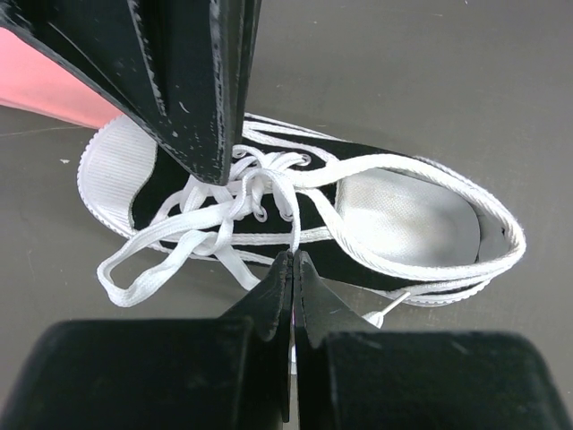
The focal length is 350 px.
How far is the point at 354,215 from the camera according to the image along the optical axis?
0.197 metres

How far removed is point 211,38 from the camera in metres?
0.094

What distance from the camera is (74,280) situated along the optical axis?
23.1 cm

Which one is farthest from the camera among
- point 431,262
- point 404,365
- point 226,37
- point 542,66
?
point 542,66

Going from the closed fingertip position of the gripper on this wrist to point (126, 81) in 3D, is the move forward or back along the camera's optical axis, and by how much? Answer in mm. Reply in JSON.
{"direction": "back", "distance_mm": 35}

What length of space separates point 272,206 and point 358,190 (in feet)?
0.203

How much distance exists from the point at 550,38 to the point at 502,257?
0.664 feet

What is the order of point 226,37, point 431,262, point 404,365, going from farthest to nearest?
point 431,262 > point 226,37 > point 404,365

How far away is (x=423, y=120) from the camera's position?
9.45 inches

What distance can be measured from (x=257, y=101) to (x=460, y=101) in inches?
5.57

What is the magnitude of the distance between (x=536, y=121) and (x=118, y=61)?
25.9cm

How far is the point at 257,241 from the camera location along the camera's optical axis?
0.540 feet

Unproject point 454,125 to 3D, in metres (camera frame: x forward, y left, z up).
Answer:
(0.239, -0.112, 0.062)

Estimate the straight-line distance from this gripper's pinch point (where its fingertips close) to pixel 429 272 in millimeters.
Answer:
57

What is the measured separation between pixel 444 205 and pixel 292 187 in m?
0.095

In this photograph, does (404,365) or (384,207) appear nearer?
(404,365)

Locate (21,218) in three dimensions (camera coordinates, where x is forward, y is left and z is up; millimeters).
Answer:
(237, 185, -2)

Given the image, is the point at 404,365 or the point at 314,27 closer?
the point at 404,365

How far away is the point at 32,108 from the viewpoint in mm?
237

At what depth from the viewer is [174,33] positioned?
0.099 metres

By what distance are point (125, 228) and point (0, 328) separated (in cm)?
12.2

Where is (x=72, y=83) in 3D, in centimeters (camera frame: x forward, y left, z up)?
(23.3, 14.7, 8.9)

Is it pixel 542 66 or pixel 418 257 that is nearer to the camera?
pixel 418 257

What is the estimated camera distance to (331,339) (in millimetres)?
34

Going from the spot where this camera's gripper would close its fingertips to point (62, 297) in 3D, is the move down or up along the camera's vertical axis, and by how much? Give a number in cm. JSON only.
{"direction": "down", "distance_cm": 3.5}

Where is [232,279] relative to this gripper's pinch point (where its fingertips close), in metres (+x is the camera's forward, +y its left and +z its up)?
(0.079, 0.039, -0.023)

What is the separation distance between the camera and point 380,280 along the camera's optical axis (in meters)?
0.165
